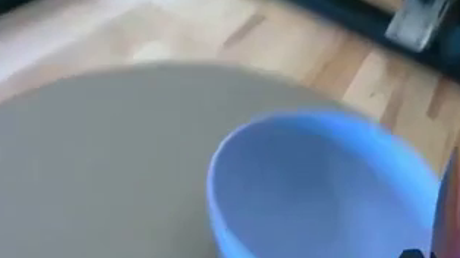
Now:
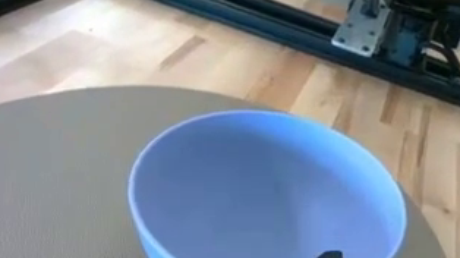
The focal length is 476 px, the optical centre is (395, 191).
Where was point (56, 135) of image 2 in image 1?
[132, 108]
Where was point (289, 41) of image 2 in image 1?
[345, 25]
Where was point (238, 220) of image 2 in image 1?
[292, 209]
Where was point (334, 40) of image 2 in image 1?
[389, 29]
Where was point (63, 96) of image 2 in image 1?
[137, 68]
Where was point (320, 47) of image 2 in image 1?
[374, 34]
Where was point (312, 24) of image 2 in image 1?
[368, 6]
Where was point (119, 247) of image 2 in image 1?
[186, 223]
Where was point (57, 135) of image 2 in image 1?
[133, 108]
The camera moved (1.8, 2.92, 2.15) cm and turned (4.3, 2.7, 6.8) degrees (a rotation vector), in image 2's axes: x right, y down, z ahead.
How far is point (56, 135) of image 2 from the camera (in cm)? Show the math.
Match in image 1: (132, 108)
Lens distortion: too large to triangulate
Depth by eye ~ 34.2 cm
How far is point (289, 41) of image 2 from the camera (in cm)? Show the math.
Match in image 1: (345, 25)
Lens distortion: small
With the camera's turn undone = (345, 25) rotated by (-4.3, -2.7, -6.8) degrees = (307, 71)
Disparity in y = 71 - 41 = 30 px
Pixels from centre = 71 - 191 = -120 px
Depth = (focal length * move down - pixels from centre * move ahead) / disparity = (476 * 2.92 - (-120) * 2.15) / 30 = (1389.92 - (-258)) / 30 = 1647.92 / 30 = 54.9 cm
